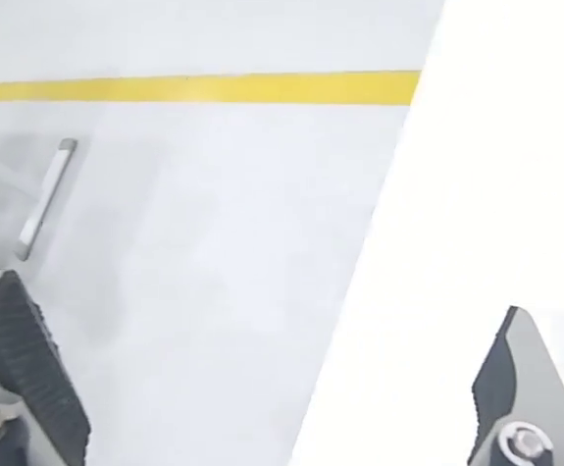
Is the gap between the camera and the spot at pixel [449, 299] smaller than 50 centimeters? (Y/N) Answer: Y
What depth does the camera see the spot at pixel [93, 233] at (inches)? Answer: Close to 59.5 inches.
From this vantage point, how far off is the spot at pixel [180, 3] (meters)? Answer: Around 1.769 meters.
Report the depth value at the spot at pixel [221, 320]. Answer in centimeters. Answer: Estimated at 117.7 centimeters.
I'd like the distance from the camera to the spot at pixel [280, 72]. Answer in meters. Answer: Roughly 1.421 meters.
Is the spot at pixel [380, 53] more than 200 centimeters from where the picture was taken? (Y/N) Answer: N
